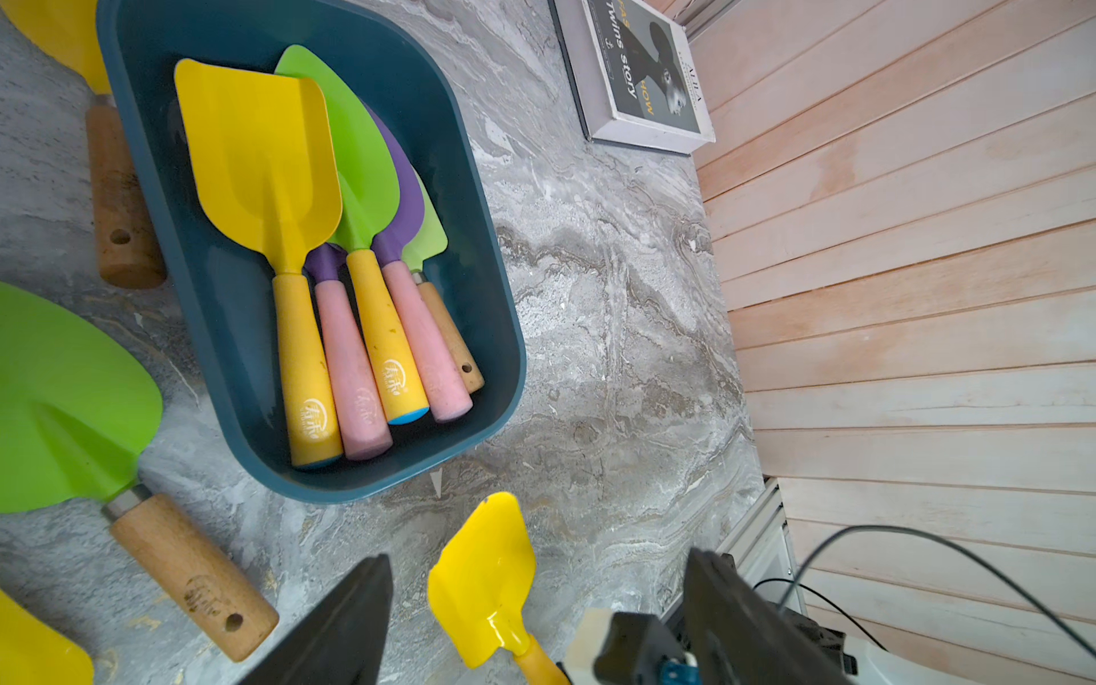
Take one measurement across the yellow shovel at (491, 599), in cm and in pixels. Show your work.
Actual span ≈ 6.5 cm
Endpoints: (434, 615), (530, 589)
Span in pixels = √((530 - 434)² + (615 - 589)²) = 99 px
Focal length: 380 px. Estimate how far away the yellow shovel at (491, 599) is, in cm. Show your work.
Distance from the camera = focal length · actual span / span in pixels = 380 · 6.5 / 99 = 24.9 cm
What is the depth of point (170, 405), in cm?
19.2
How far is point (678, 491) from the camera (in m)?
0.459
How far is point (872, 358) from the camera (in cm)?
54.8
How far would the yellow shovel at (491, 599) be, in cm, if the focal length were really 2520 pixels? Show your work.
Distance from the camera = focal length · actual span / span in pixels = 2520 · 6.5 / 99 = 165.5 cm
